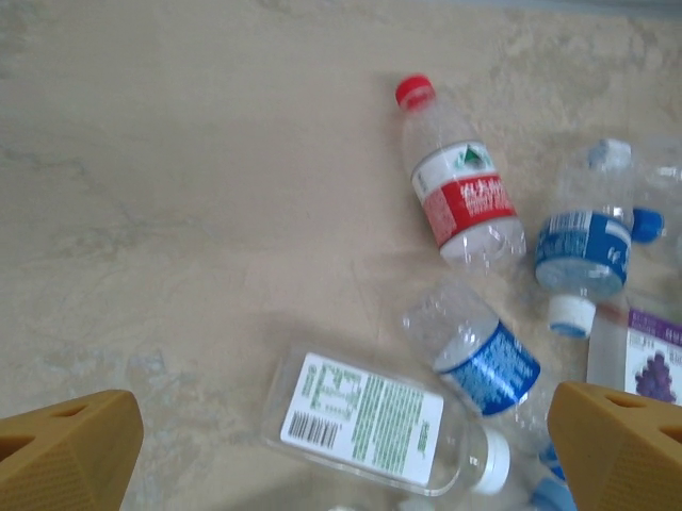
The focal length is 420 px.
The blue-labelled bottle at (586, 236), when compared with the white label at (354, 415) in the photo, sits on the right.
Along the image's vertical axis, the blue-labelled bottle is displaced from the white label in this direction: up.
